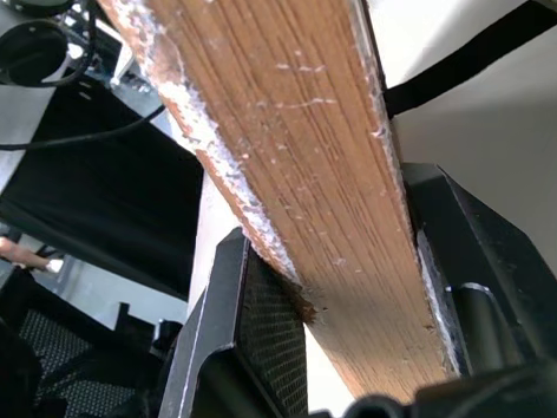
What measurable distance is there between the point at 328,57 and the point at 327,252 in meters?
0.030

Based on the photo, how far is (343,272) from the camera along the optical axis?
7.5 cm

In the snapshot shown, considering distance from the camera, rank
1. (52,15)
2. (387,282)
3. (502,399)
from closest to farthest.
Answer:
(502,399) → (387,282) → (52,15)

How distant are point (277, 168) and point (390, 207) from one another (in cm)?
1.7

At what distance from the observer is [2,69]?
1.148ft

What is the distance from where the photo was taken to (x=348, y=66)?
56 mm

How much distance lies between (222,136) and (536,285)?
0.153 ft

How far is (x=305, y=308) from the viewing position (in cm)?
8.4

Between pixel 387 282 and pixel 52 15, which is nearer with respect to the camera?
pixel 387 282

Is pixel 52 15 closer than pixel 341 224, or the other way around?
pixel 341 224

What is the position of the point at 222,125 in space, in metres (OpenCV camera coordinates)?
(-0.007, -0.011, 0.061)

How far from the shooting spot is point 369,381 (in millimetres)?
105

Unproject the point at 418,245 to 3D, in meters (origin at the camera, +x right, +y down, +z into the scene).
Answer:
(0.022, 0.006, 0.071)

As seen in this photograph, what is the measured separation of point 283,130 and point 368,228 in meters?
0.020

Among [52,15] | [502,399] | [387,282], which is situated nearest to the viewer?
[502,399]

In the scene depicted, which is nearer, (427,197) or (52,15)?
(427,197)

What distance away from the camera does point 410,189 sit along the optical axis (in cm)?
7.5

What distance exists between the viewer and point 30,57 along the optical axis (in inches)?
14.13

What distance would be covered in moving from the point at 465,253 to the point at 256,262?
0.033 m

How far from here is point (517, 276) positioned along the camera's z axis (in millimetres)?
61

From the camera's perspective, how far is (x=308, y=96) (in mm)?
58

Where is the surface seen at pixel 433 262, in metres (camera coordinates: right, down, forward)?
(0.022, 0.007, 0.065)
